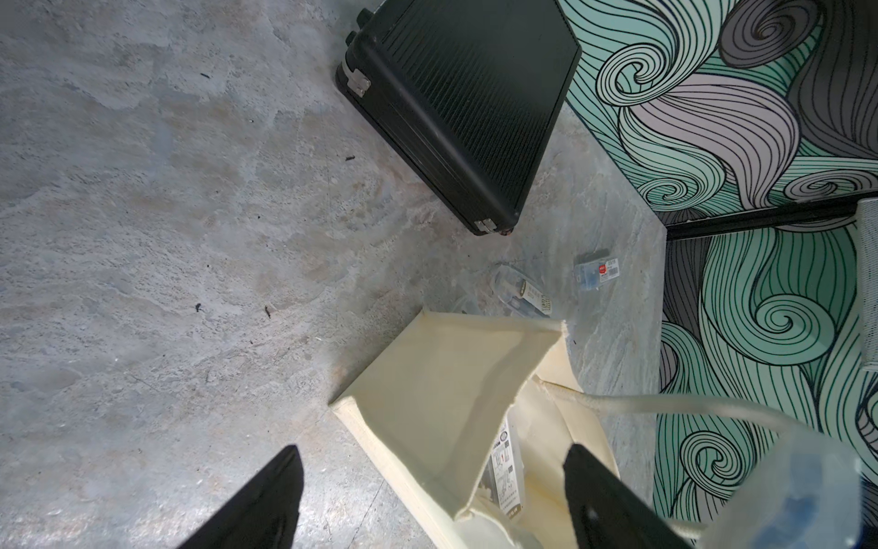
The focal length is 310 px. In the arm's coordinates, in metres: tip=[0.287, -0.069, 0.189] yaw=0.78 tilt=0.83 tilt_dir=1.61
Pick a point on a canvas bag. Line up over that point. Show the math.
Canvas bag: at (425, 406)
Where the gripper would land: (293, 370)
Offset right in the image ≈ 0.060 m
Offset up in the image ≈ -0.016 m
Image right, in the arm's axes = (cos(yaw), sin(yaw)) = (cos(0.78), sin(0.78)) = (0.711, 0.703)
Image up, in the arm's axes = (-sin(yaw), cos(yaw)) = (-0.703, 0.711)
Move = offset right · image right + offset up · image up = 0.060 · (0.711, 0.703) + (-0.016) · (-0.703, 0.711) = (0.054, 0.031) m
New position = tip + move = (0.287, -0.069) + (0.054, 0.031) = (0.341, -0.038) m
Distance to move = √(0.054² + 0.031²) = 0.062 m
Lined up already (within 0.02 m)? 0.062 ≥ 0.02, so no
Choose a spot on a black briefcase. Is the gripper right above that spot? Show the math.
Black briefcase: at (455, 73)
Where the gripper would land: (293, 370)
Offset right in the image ≈ 0.113 m
Offset up in the image ≈ 0.246 m
Image right, in the arm's axes = (cos(yaw), sin(yaw)) = (cos(0.78), sin(0.78)) = (0.711, 0.703)
Image up, in the arm's axes = (-sin(yaw), cos(yaw)) = (-0.703, 0.711)
Move = offset right · image right + offset up · image up = 0.113 · (0.711, 0.703) + 0.246 · (-0.703, 0.711) = (-0.093, 0.254) m
New position = tip + move = (0.287, -0.069) + (-0.093, 0.254) = (0.194, 0.185) m
Distance to move = √((-0.093)² + 0.254²) = 0.270 m
Lined up (within 0.02 m)? 0.270 ≥ 0.02, so no
